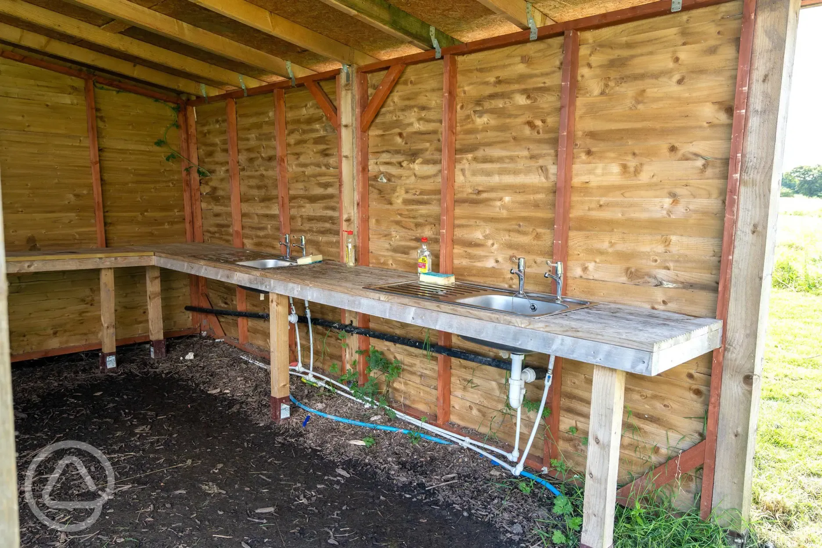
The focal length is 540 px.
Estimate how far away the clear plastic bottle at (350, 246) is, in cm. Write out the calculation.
Opposite edges: (349, 230), (351, 266)
Real size ≈ 27.8 cm
Size in pixels = √((351 − 349)² + (266 − 230)²) = 36 px
Depth = focal length × real size ÷ size in pixels = 540 × 27.8 ÷ 36 = 417.0 cm
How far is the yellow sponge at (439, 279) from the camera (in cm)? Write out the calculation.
Opposite edges: (419, 276), (455, 280)
Real size ≈ 22.7 cm
Size in pixels = √((455 − 419)² + (280 − 276)²) = 36 px
Depth = focal length × real size ÷ size in pixels = 540 × 22.7 ÷ 36 = 340.5 cm
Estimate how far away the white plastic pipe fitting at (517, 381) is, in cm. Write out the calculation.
Opposite edges: (516, 353), (515, 409)
Real size ≈ 29.4 cm
Size in pixels = √((516 − 515)² + (409 − 353)²) = 56 px
Depth = focal length × real size ÷ size in pixels = 540 × 29.4 ÷ 56 = 283.5 cm
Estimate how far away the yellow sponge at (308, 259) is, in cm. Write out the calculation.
Opposite edges: (296, 262), (322, 257)
Real size ≈ 21.0 cm
Size in pixels = √((322 − 296)² + (262 − 257)²) = 26 px
Depth = focal length × real size ÷ size in pixels = 540 × 21.0 ÷ 26 = 436.2 cm
